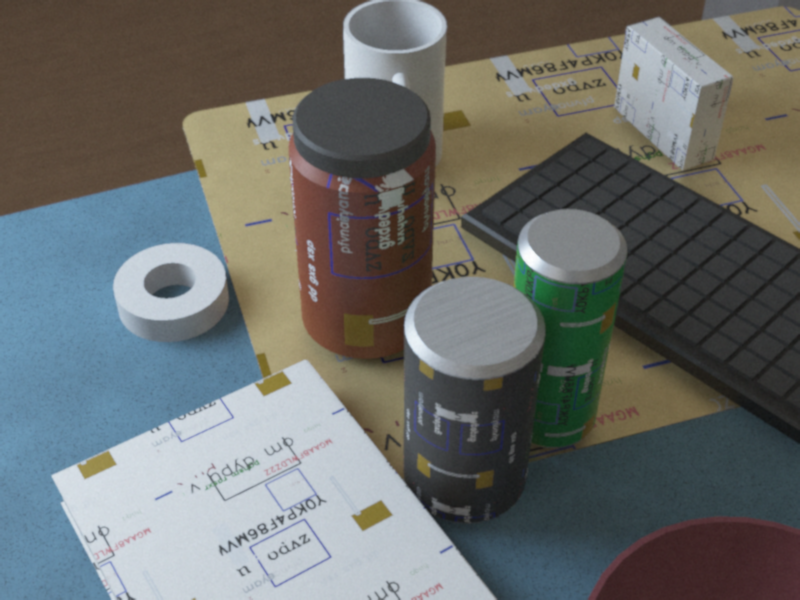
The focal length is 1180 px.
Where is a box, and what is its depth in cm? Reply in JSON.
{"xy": [672, 92], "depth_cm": 80.6}
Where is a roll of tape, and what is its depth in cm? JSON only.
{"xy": [176, 311], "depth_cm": 70.0}
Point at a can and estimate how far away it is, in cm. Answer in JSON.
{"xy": [574, 315], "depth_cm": 57.2}
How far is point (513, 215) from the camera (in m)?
0.769
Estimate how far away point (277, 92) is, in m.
2.446
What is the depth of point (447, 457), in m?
0.574
